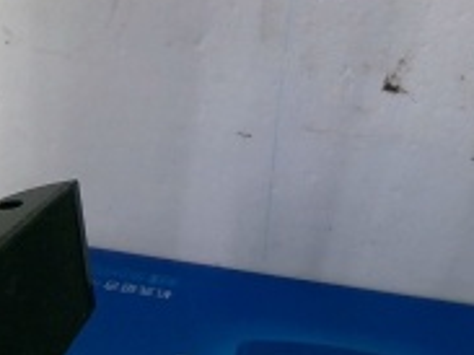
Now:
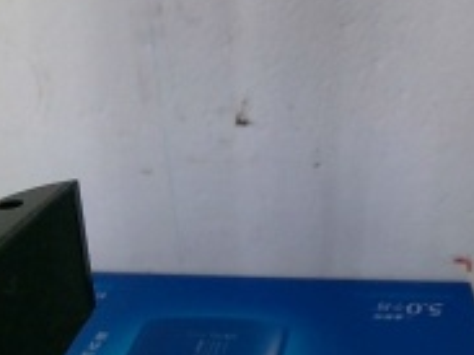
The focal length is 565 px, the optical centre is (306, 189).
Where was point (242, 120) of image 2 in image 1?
[392, 85]
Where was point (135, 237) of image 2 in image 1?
[210, 218]
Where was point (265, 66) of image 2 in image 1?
[442, 16]
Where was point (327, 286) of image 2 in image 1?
[455, 313]
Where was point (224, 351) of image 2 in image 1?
out of view
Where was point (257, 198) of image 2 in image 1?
[386, 190]
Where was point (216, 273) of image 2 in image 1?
[307, 277]
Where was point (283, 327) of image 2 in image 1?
out of view
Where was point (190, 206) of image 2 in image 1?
[294, 188]
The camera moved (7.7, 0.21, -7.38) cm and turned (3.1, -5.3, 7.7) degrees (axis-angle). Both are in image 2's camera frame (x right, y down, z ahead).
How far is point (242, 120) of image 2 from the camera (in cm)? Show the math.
Same point in image 1: (392, 85)
Lens distortion: small
Corrected for the turn = (392, 85) rotated by (-3.1, 5.3, -7.7) degrees = (432, 101)
Shift in x = 432 - 242 = 190 px
Pixels from centre = 432 - 306 = 126 px
Depth = (focal length * move right - pixels from centre * move ahead) / shift = (565 * 7.7 - 126 * (-7.38)) / 190 = (4350.5 - (-929.88)) / 190 = 5280.38 / 190 = 27.8 cm
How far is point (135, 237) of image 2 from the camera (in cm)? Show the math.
Same point in image 1: (210, 218)
Lens distortion: small
Corrected for the turn = (210, 218) rotated by (-3.1, 5.3, -7.7) degrees = (269, 257)
Shift in x = 269 - 135 = 134 px
Pixels from centre = 269 - 306 = -37 px
Depth = (focal length * move right - pixels from centre * move ahead) / shift = (565 * 7.7 - (-37) * (-7.38)) / 134 = (4350.5 - 273.06) / 134 = 4077.44 / 134 = 30.4 cm
